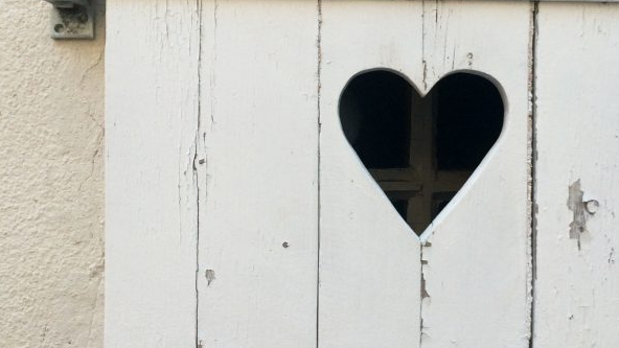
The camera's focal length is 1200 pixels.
1. In this picture, how far from the camera is the heart-shaped cutout? Report lengths in centimetres. Format: JSON
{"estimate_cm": 112.4}
2. Give me the depth of the wooden plank at <151, 177>. Report lengths in centimetres. Format: JSON
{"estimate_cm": 92.6}
3. Depth of the white wooden shutter from the viewer? Report lengths in centimetres. Format: JSON
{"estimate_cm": 93.6}
4. From where this photo was taken, how far away is the point at <547, 121>? Report lengths in centimetres. Format: JSON
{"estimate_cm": 93.4}
5. Distance of the point at <290, 46> from the lens? Report lengths in centimetres. Format: JSON
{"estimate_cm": 92.8}
6. I'd like to know the distance between the heart-shaped cutout at <422, 135> and the white wooden shutter at <508, 245>. Report lengths in centimetres. Format: JSON
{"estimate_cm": 21.8}
